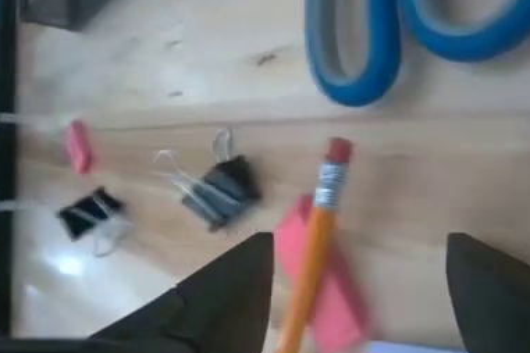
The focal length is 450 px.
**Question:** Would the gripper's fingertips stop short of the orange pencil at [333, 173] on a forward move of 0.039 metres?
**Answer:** No.

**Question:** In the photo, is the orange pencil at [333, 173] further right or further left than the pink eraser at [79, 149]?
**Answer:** Right.

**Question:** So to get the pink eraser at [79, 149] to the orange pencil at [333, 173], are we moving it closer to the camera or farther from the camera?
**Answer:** Closer.

